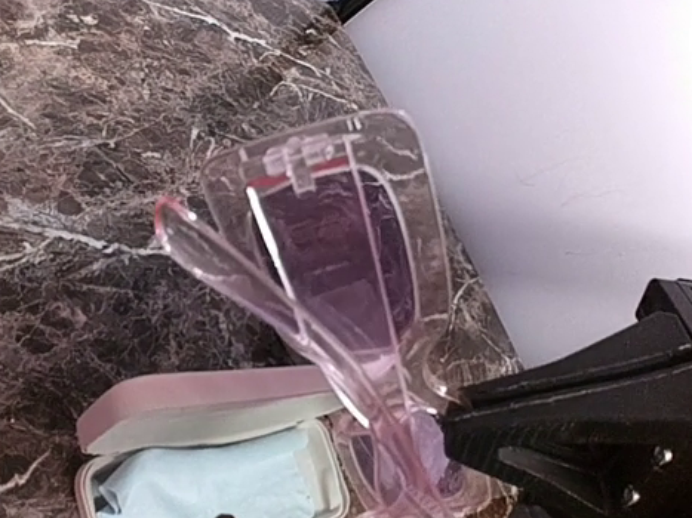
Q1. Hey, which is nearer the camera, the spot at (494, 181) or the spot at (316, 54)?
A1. For the spot at (494, 181) versus the spot at (316, 54), closer to the camera is the spot at (316, 54).

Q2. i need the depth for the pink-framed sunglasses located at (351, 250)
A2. The camera is separated from the pink-framed sunglasses located at (351, 250) by 9.5 cm.

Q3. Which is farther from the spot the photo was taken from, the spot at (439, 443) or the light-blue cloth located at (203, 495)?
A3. Of the spot at (439, 443) and the light-blue cloth located at (203, 495), the one farther from the camera is the light-blue cloth located at (203, 495).

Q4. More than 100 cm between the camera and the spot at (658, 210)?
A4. no

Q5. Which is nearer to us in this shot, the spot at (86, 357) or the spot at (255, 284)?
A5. Of the spot at (86, 357) and the spot at (255, 284), nearest the camera position is the spot at (255, 284).

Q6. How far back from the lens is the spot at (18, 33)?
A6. The camera sees the spot at (18, 33) at a depth of 27.4 cm.

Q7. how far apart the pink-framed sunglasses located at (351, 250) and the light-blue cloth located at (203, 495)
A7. The straight-line distance between the pink-framed sunglasses located at (351, 250) and the light-blue cloth located at (203, 495) is 20.3 cm.

